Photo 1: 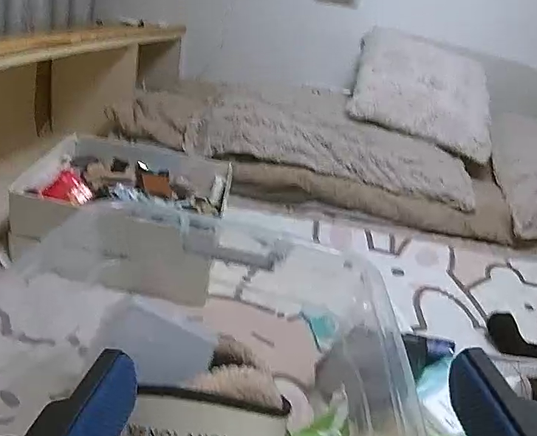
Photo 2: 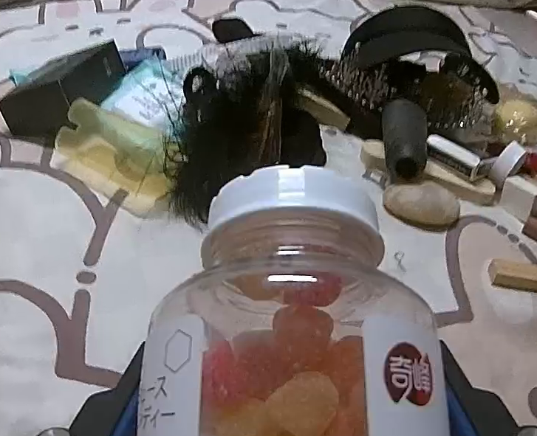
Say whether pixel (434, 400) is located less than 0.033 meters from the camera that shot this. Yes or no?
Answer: No.
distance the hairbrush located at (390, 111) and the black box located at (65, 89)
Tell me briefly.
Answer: Looks like 0.304 meters.
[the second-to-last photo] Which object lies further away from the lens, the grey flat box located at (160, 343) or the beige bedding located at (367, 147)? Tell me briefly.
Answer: The beige bedding is more distant.
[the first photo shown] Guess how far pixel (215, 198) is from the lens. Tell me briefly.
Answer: That's 0.751 meters.
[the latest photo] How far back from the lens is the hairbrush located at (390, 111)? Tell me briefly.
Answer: Around 0.414 meters.
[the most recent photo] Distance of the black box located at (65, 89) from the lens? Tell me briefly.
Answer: 0.375 meters, roughly.
